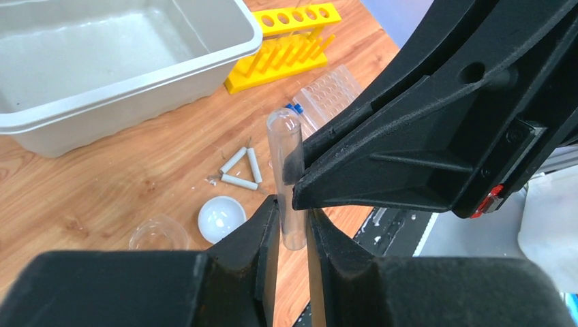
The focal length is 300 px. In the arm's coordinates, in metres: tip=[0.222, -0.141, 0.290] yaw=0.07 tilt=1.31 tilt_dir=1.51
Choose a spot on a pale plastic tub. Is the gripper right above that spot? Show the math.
Pale plastic tub: at (109, 61)
Going straight down, the gripper lands at: (292, 203)
Gap right in the picture ≈ -0.163 m
Gap up in the picture ≈ 0.248 m
Picture right, in the arm's axes = (cos(yaw), sin(yaw)) = (cos(0.07), sin(0.07)) = (0.998, 0.070)
Picture up, in the arm's axes = (-sin(yaw), cos(yaw)) = (-0.070, 0.998)
Move = gap right × picture right + gap up × picture up = -0.163 × (0.998, 0.070) + 0.248 × (-0.070, 0.998) = (-0.180, 0.236) m
Target = tip + move = (0.222, -0.141) + (-0.180, 0.236) = (0.042, 0.095) m
Length of the move = √((-0.180)² + 0.236²) = 0.297 m
Lined up (within 0.02 m)? 0.297 ≥ 0.02, so no
